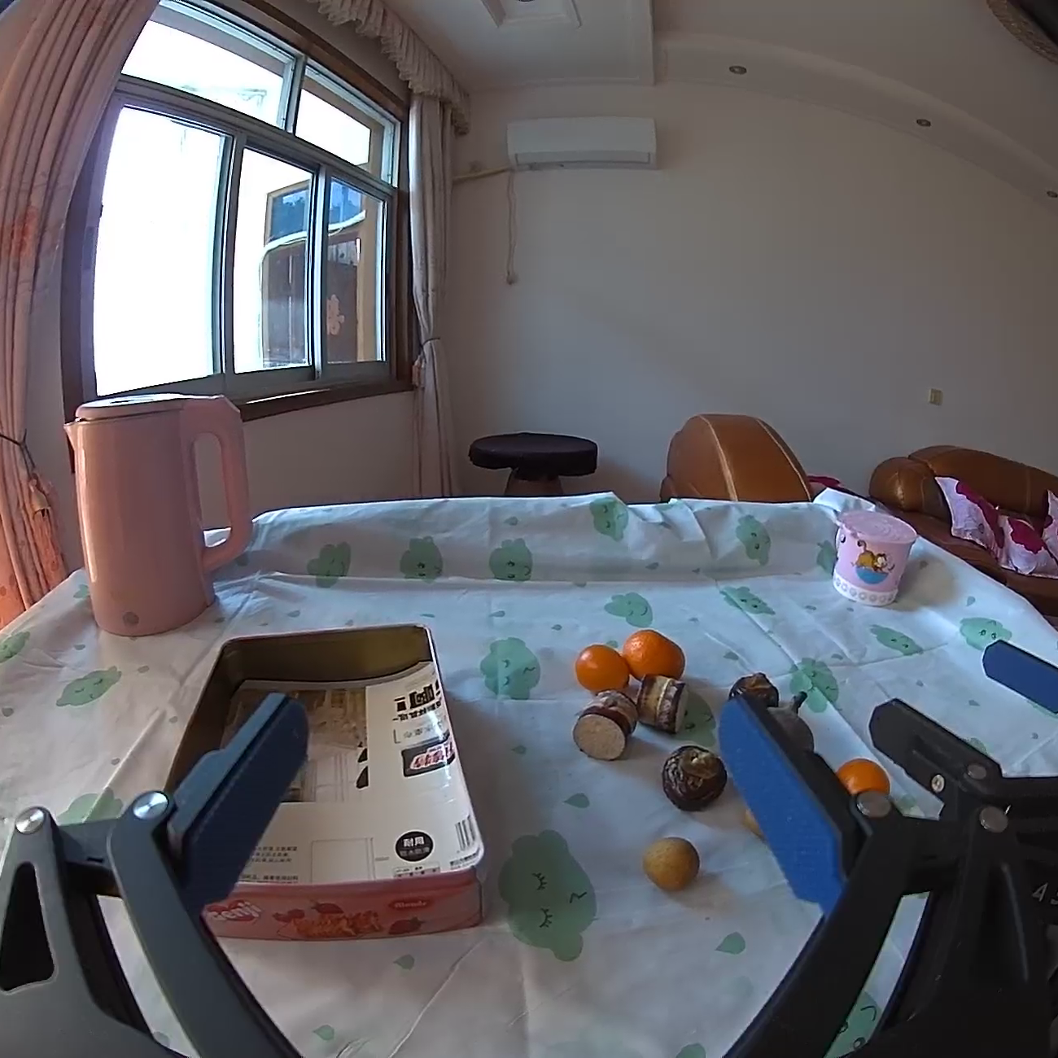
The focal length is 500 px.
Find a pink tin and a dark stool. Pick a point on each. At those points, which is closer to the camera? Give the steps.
Pink tin: pixel (875, 541), depth: about 42.4 cm
Dark stool: pixel (535, 461), depth: about 214.6 cm
Comparison: 42.4 < 214.6
Answer: pink tin
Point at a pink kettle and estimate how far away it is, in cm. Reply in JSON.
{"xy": [151, 567], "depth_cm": 37.1}
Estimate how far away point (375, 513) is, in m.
0.53
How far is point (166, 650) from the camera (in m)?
0.35
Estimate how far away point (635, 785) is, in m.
0.25
